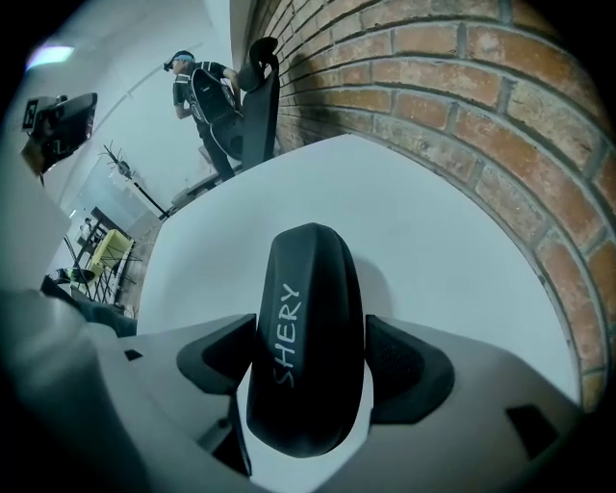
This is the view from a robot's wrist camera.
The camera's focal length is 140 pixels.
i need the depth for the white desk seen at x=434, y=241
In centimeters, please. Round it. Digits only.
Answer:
14
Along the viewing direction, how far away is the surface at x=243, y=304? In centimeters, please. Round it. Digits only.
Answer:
15
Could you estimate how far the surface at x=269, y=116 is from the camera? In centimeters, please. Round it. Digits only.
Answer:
32
